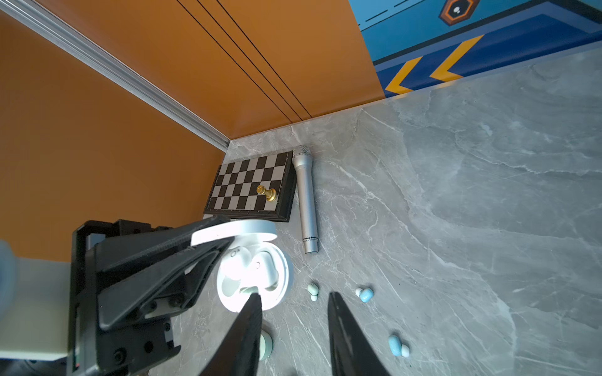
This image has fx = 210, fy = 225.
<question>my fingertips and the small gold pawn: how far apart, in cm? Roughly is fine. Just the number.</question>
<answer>39</answer>
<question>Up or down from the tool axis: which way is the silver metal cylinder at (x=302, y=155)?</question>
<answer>down</answer>
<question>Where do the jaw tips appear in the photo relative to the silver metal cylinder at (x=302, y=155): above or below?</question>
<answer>Below</answer>
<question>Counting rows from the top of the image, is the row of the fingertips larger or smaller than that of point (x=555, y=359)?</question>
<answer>Smaller</answer>
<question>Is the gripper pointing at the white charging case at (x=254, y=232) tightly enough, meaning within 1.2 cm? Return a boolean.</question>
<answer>False</answer>
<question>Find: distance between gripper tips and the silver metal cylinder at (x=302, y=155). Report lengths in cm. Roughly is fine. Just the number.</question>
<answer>40</answer>
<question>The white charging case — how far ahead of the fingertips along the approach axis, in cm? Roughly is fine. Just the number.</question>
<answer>4</answer>
